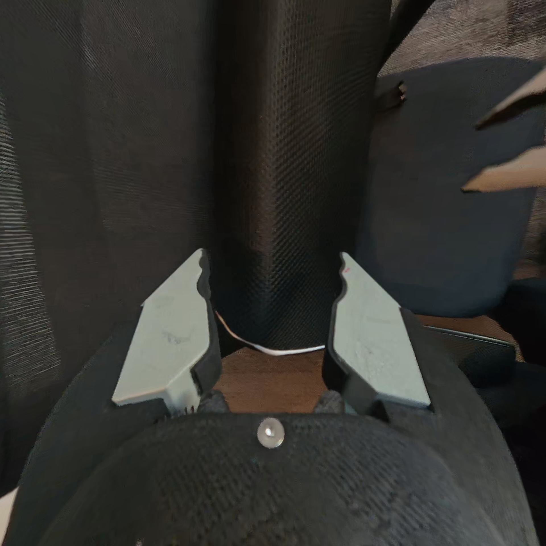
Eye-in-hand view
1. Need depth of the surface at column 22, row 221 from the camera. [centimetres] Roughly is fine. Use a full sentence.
Seen from the camera, the surface at column 22, row 221 lies at a depth of 12 centimetres.
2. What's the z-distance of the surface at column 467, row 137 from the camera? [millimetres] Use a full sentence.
The surface at column 467, row 137 is at a depth of 459 millimetres.
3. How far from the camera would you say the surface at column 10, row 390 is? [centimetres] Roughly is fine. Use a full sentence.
In this image, the depth of the surface at column 10, row 390 is roughly 12 centimetres.
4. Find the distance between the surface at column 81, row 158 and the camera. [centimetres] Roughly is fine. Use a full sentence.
The range from the camera to the surface at column 81, row 158 is 14 centimetres.
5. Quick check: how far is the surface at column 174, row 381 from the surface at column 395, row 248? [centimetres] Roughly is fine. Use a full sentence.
From the surface at column 174, row 381 to the surface at column 395, row 248 it is 56 centimetres.
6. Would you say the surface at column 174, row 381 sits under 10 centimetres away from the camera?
Yep.
